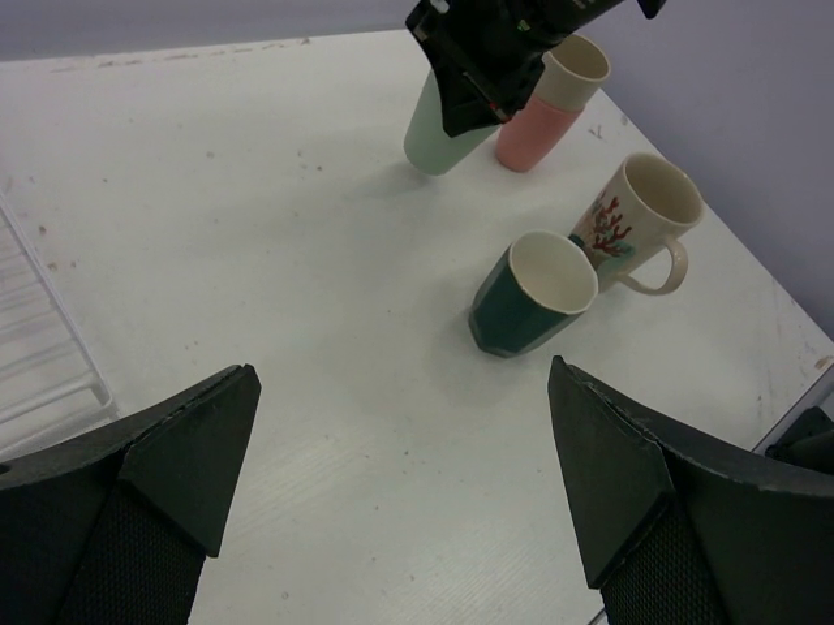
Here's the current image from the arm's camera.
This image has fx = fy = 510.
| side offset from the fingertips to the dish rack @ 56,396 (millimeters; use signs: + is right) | -253 |
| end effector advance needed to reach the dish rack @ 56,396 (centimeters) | 11.7 |
